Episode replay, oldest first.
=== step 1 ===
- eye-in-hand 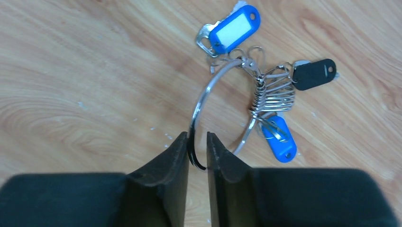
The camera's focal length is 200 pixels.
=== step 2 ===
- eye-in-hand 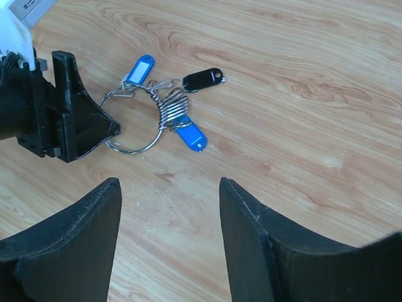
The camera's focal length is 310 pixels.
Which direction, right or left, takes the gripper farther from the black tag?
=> Left
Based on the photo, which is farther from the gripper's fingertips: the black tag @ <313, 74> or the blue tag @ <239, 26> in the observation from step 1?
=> The black tag
